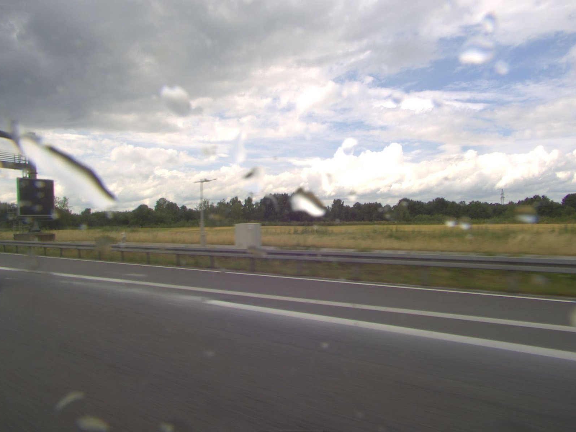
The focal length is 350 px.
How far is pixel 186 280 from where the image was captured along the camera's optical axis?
1028cm

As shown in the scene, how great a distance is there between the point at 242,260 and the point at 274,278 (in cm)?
381

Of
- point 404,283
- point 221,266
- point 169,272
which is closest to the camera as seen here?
point 404,283

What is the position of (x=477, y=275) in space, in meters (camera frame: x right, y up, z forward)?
(5.94, -1.79, 10.95)

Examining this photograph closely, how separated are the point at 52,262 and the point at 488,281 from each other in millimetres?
17689

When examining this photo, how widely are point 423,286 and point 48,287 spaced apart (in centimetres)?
991

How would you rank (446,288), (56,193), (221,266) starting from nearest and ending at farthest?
(446,288)
(221,266)
(56,193)

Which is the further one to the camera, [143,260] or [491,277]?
[143,260]

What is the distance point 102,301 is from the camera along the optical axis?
735cm

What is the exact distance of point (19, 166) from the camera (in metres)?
29.6

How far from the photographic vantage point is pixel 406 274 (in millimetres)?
11618

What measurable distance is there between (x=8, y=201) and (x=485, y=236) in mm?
39510

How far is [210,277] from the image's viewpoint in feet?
35.7

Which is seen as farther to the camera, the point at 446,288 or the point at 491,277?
the point at 491,277

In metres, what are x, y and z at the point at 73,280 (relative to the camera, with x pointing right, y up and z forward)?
(-6.41, -1.86, 10.69)

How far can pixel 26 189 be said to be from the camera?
29654 millimetres

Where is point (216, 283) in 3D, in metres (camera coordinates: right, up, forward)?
(-1.94, -1.77, 9.60)

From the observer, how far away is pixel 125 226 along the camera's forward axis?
208 feet

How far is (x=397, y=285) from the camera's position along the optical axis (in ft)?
31.2

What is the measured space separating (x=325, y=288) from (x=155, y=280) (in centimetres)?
497

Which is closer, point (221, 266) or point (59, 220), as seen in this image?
point (221, 266)

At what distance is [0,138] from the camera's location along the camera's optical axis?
92.8ft

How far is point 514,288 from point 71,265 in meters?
15.9
